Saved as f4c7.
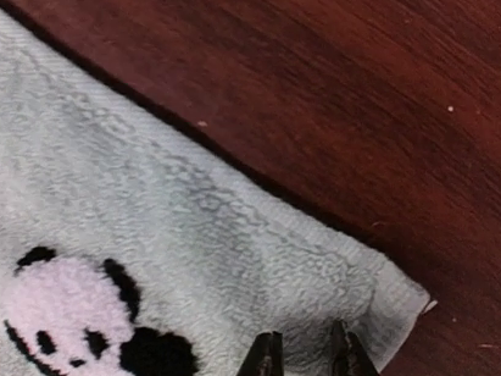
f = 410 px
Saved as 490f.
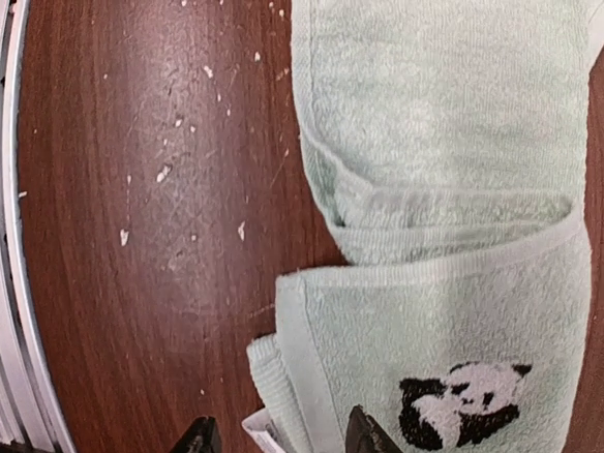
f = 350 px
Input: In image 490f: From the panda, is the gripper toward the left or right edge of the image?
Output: left
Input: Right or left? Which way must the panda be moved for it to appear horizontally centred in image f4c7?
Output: right
